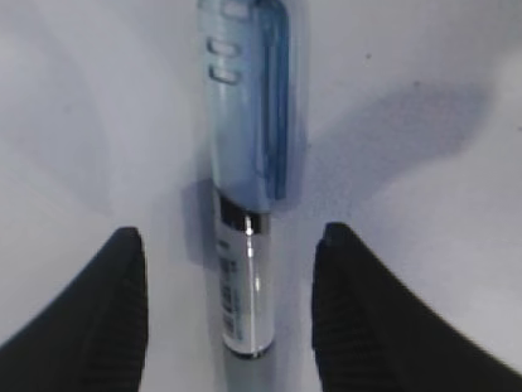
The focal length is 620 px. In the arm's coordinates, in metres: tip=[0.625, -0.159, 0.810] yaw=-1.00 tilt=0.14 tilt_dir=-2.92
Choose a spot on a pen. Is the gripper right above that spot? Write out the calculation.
Pen: pixel (243, 23)
Where the gripper would land: (227, 238)
Gap right in the image ≈ 0.003 m
Gap up in the image ≈ 0.043 m
Image right, in the arm's axes = (cos(yaw), sin(yaw)) = (cos(-1.00), sin(-1.00)) = (0.540, -0.841)
Image up, in the arm's axes = (-sin(yaw), cos(yaw)) = (0.841, 0.540)
Move = gap right * image right + gap up * image up = 0.003 * (0.540, -0.841) + 0.043 * (0.841, 0.540) = (0.038, 0.021) m
New position = tip + move = (0.625, -0.159) + (0.038, 0.021) = (0.663, -0.138) m
Distance to move = sqrt(0.038^2 + 0.021^2) = 0.043 m
Lined up (within 0.02 m)? 0.043 >= 0.02, so no
